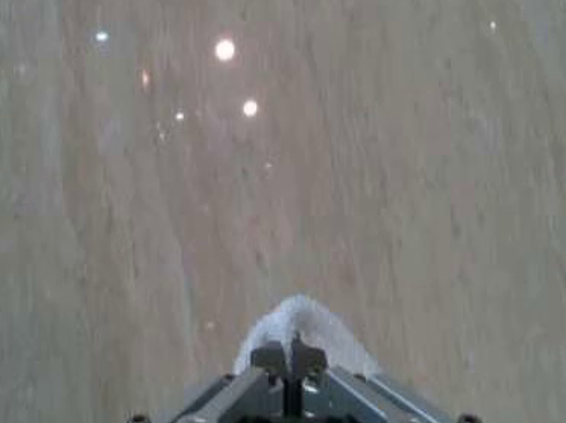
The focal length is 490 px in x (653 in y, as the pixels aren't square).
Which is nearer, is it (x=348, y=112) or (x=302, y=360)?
(x=302, y=360)

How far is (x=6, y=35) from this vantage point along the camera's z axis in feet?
1.024

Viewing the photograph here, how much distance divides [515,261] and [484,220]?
24mm

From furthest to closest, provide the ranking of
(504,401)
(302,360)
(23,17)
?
(23,17), (504,401), (302,360)

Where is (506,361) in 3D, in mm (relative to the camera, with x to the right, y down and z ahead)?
(124, 63, 278)

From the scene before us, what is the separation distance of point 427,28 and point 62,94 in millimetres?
230

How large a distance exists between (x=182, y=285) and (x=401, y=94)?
0.156 m

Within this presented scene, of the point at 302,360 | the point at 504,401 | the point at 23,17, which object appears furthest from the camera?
the point at 23,17

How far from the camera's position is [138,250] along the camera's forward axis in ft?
0.965

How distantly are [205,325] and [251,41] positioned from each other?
0.437 ft

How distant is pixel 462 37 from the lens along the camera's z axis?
11.66 inches

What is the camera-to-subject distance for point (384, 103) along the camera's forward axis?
11.61 inches

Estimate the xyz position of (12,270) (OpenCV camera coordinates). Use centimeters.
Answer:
(-16.9, 2.8, 29.7)

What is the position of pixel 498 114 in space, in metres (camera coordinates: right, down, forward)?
(0.126, -0.043, 0.291)

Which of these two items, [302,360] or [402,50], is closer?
[302,360]

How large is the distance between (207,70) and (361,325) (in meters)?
0.149

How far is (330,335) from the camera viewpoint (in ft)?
0.729

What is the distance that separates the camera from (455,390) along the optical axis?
27.8cm

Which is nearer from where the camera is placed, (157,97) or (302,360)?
(302,360)

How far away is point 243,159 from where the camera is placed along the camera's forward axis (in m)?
0.296

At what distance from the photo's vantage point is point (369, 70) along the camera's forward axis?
0.297m

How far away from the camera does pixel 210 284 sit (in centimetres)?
29.0

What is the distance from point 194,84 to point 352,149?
10.2 cm
